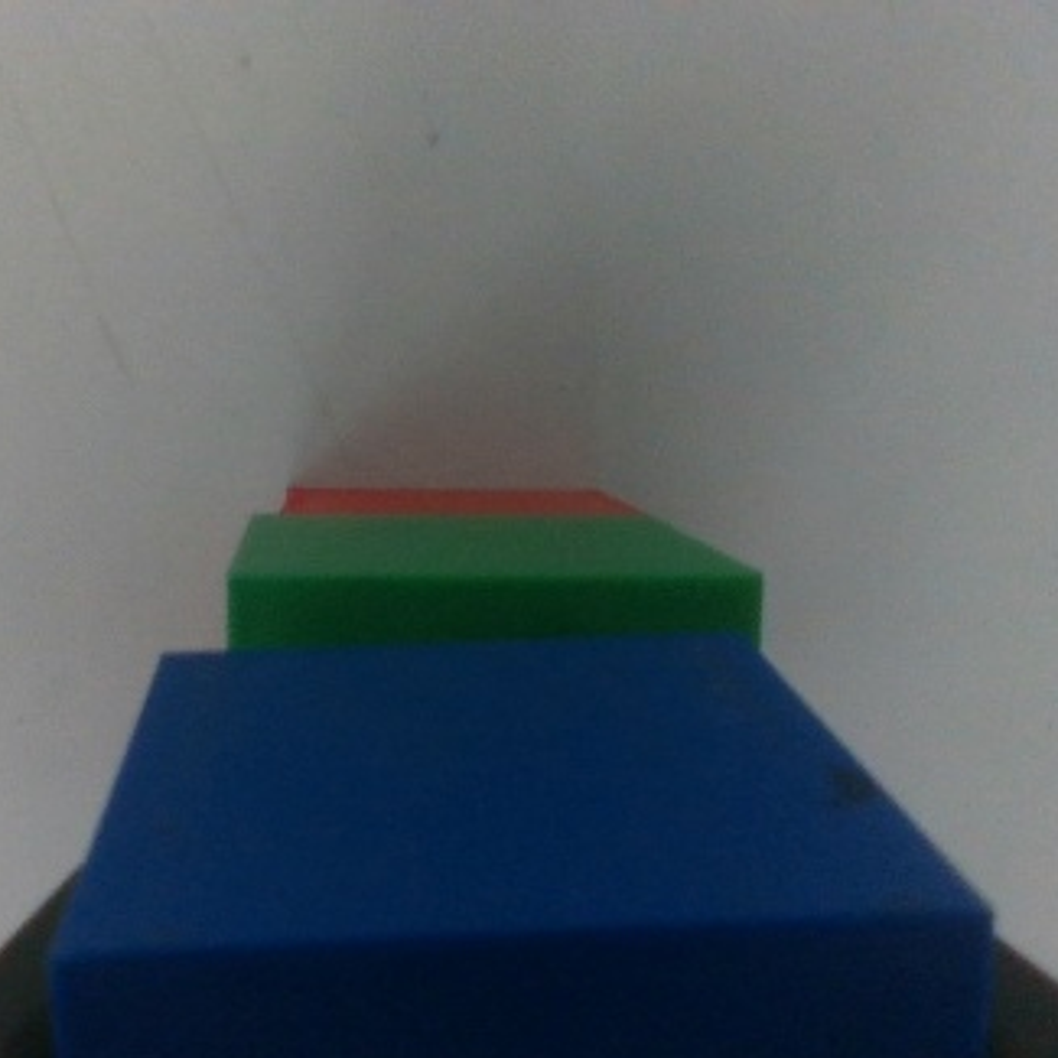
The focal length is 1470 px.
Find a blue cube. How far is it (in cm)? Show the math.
Location: (515, 913)
Endpoints: (73, 903), (981, 903)
Size in pixels = 981 - 73 = 908 px
Actual size ≈ 5.9 cm
Distance = focal length · actual size / size in pixels = 1470 · 5.9 / 908 = 9.6 cm
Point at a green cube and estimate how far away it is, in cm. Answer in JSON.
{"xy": [343, 581], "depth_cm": 15.3}
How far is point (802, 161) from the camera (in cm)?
22.6
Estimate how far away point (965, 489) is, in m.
0.237
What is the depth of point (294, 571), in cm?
15.7
